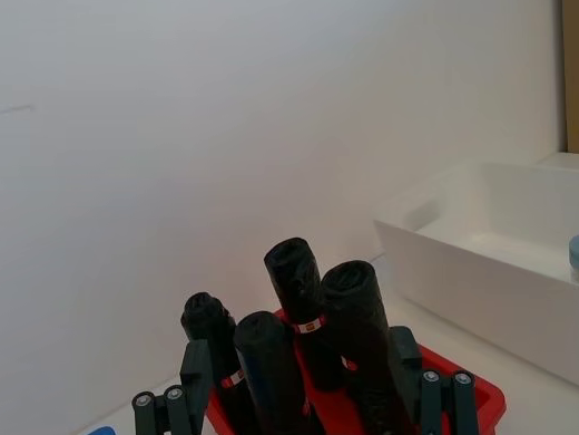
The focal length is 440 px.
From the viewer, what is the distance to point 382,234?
1.709 feet

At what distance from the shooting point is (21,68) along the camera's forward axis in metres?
0.40

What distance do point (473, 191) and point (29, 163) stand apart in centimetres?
53.7

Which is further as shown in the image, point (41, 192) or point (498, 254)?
point (498, 254)

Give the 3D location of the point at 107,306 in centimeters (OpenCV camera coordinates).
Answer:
(-20.0, 9.7, 48.0)

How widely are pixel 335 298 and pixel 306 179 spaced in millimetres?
274

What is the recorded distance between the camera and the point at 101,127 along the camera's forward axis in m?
0.44

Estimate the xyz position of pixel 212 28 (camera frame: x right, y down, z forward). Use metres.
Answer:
(-0.085, -0.208, 0.474)

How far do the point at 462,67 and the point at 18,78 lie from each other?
0.59m

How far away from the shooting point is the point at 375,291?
32.8 cm

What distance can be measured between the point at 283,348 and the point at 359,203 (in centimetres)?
35.5

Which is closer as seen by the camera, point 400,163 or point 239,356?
point 239,356

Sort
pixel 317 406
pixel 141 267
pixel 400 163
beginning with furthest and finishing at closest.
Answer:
pixel 400 163 → pixel 141 267 → pixel 317 406

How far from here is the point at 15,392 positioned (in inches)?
17.72

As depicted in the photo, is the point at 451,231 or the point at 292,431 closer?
the point at 292,431

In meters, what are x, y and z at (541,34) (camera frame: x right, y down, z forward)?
(0.426, -0.309, 0.732)

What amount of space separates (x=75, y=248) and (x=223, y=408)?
0.732 feet

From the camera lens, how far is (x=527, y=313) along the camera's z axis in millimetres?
379

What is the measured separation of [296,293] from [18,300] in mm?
282

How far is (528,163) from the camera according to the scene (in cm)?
78.1

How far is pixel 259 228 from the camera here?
553 millimetres

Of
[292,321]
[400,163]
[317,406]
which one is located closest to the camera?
[292,321]

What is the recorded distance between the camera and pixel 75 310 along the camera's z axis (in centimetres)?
46.4
